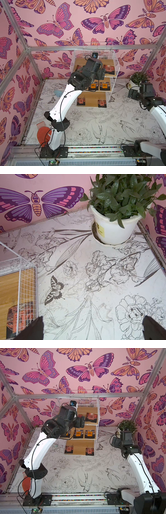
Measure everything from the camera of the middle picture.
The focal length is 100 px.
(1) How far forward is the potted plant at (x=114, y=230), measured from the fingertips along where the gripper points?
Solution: About 0.240 m.
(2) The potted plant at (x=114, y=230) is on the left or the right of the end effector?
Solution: My answer: right.
